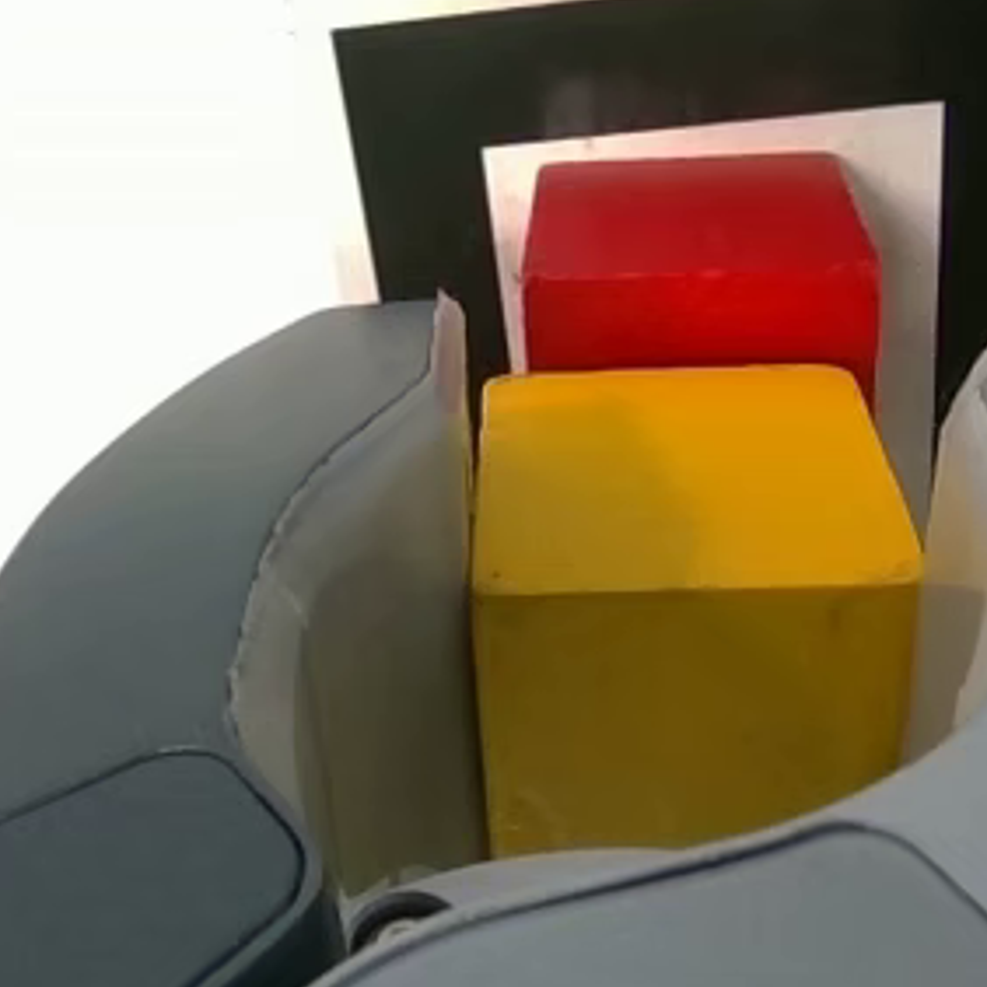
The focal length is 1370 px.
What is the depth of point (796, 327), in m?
0.153
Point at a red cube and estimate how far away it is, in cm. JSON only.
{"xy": [705, 278], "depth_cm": 15.3}
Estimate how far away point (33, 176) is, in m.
0.198
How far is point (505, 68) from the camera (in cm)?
18.3
